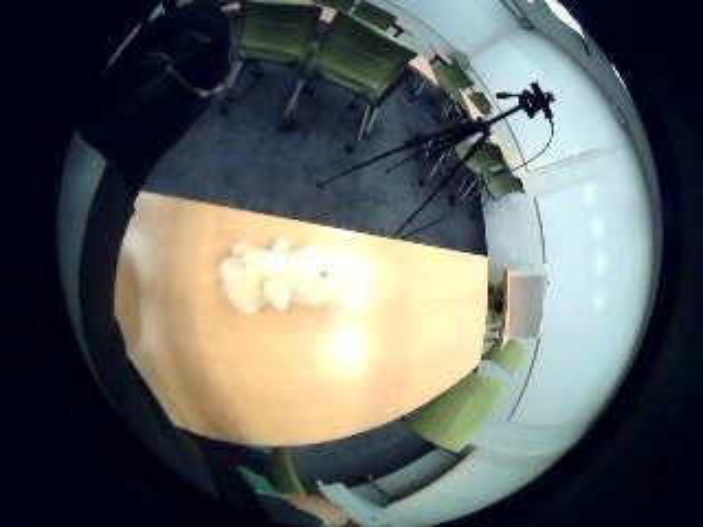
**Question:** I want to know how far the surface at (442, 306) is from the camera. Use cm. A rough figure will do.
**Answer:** 39 cm

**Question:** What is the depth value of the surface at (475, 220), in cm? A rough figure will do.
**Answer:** 191 cm

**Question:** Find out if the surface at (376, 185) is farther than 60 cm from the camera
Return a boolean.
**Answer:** true

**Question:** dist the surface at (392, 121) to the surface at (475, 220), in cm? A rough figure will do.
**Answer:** 162 cm

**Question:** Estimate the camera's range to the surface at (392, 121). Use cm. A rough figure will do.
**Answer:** 138 cm

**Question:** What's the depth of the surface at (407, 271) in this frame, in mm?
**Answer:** 340 mm

